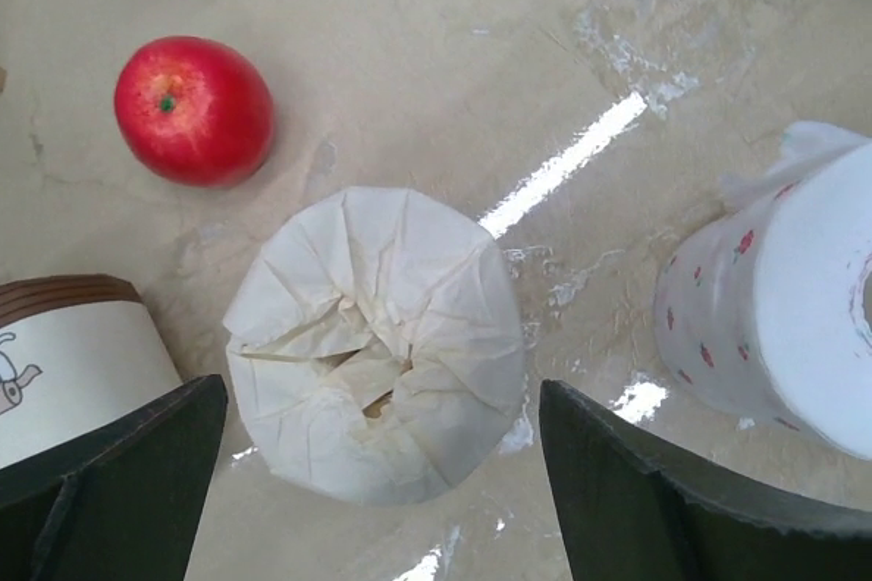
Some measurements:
Given the cream-wrapped paper towel roll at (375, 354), is the red apple left or right of it in the image? left
Starting at the cream-wrapped paper towel roll in the picture, would you move down or up to reach the red apple? up
